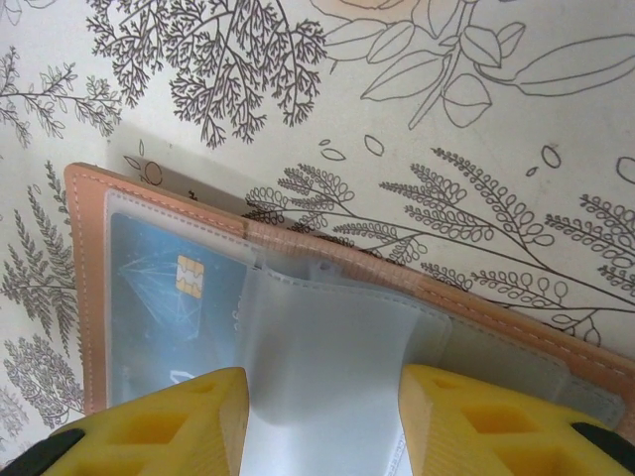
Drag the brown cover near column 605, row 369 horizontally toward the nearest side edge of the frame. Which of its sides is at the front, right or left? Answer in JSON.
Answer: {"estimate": "right"}
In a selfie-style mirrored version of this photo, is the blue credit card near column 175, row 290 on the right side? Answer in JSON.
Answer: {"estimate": "yes"}
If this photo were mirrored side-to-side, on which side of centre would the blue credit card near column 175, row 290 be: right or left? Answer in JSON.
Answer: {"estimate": "right"}
